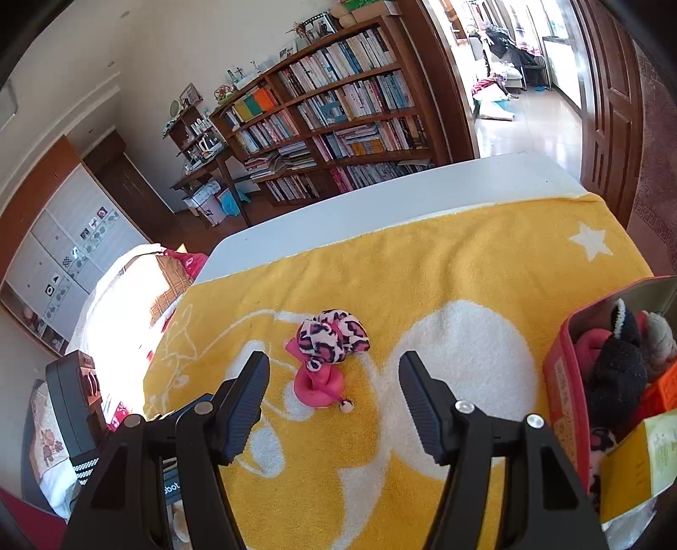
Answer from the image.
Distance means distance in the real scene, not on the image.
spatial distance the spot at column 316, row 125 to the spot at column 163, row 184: 3618 millimeters
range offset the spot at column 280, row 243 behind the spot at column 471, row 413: 401 millimeters
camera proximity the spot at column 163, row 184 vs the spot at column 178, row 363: the spot at column 178, row 363
